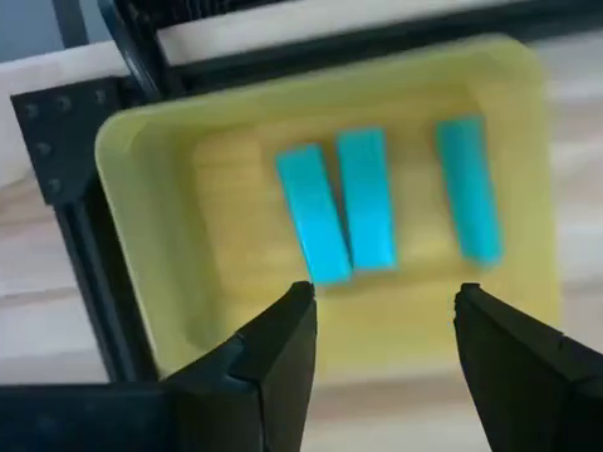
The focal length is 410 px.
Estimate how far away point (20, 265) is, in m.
0.26
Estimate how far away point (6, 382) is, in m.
0.29
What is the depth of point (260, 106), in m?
0.19
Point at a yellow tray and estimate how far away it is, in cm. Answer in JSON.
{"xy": [186, 151], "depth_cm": 23.1}
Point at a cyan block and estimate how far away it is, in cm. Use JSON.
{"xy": [300, 162], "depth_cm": 21.8}
